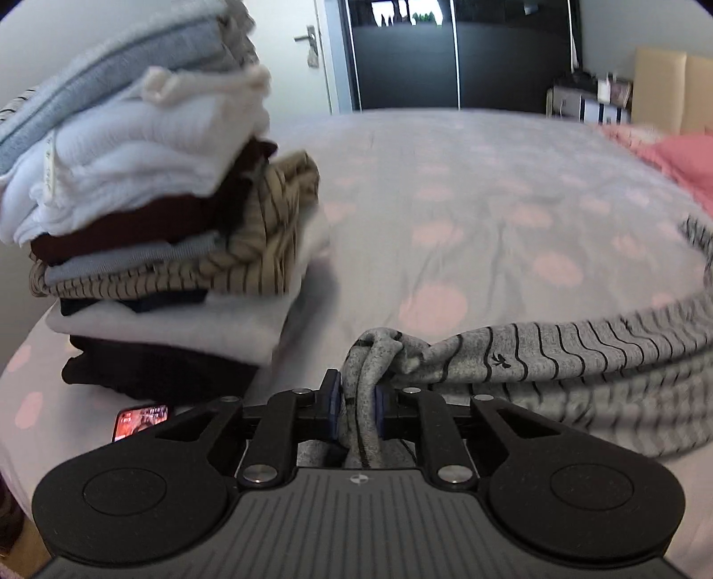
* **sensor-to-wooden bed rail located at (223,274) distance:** Not in view
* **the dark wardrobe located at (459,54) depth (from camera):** 1.80 metres
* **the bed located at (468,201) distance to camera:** 0.53 metres
